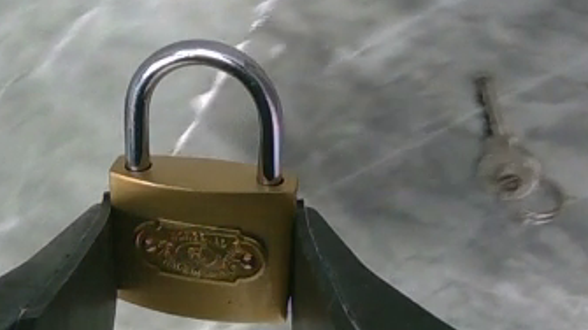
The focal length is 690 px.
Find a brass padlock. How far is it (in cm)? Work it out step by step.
Position in the image: (202, 230)
Edges: (202, 41), (202, 318)
Size in pixels = 318 - 41 = 277 px
Physical size ≈ 5.5 cm
Depth = focal length · physical size / size in pixels = 690 · 5.5 / 277 = 13.7 cm
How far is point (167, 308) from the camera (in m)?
0.139
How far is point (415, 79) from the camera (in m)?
0.170
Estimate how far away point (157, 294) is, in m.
0.139
